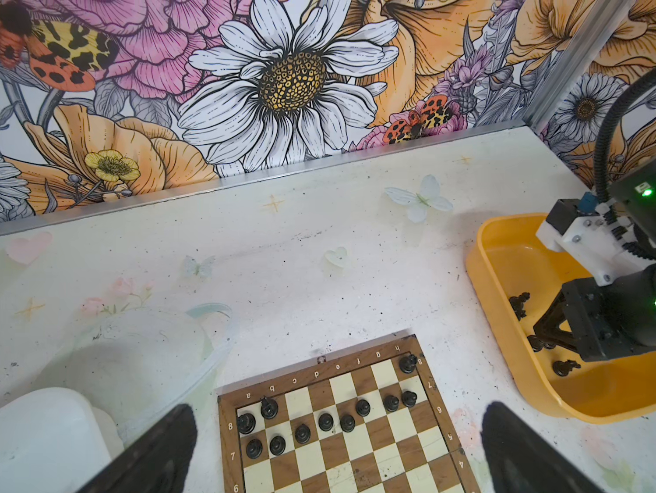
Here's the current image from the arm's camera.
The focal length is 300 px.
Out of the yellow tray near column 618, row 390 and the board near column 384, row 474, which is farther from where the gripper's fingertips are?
The yellow tray

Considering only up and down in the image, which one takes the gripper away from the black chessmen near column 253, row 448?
Up

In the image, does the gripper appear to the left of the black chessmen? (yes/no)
No

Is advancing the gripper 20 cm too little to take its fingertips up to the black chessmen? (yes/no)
No

